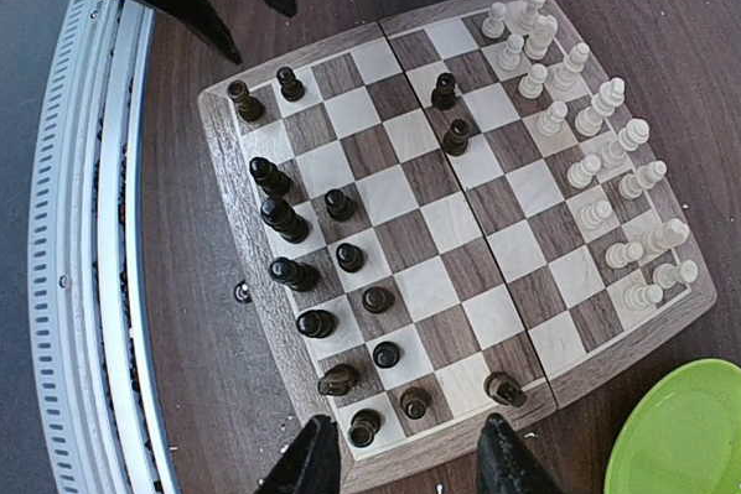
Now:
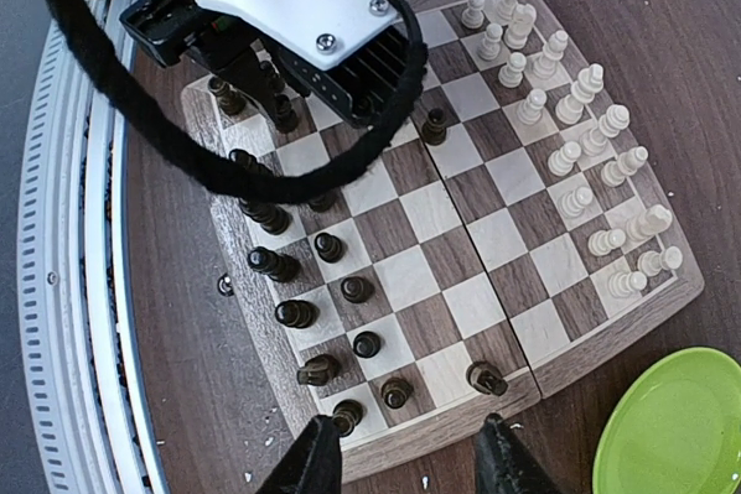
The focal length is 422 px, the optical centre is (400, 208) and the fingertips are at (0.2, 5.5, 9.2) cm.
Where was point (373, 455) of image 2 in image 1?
[390, 463]
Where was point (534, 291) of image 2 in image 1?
[552, 303]
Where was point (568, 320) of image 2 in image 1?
[584, 331]
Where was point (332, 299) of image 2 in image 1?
[352, 308]
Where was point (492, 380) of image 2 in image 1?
[512, 392]
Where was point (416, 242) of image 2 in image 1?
[437, 252]
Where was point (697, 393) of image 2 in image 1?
[707, 403]
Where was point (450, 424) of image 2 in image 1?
[467, 433]
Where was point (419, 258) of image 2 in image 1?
[439, 269]
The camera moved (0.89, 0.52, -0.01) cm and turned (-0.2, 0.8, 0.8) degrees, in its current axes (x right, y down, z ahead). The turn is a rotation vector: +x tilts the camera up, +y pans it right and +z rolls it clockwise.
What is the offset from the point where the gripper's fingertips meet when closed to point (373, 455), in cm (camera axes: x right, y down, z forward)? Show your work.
Same point in image 1: (390, 463)
Lens distortion: too large to triangulate
Depth by eye ≈ 21.2 cm
Right of the camera ≈ -1.5 cm
Down from the camera ≈ 14.1 cm
Offset = (right, down, depth) - fingertips = (-1.5, 14.1, 21.2) - (0.2, 5.5, 9.2) = (-1.7, 8.6, 12.0) cm
Between the fingers? no
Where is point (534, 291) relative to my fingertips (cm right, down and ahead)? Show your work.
Same point in image 1: (552, 303)
Lens distortion: too large to triangulate
Depth by eye ≈ 23.7 cm
Right of the camera ≈ 7.9 cm
Down from the camera ≈ 4.9 cm
Offset = (right, down, depth) - fingertips = (7.9, 4.9, 23.7) - (0.2, 5.5, 9.2) = (7.7, -0.6, 14.5) cm
Between the fingers? no
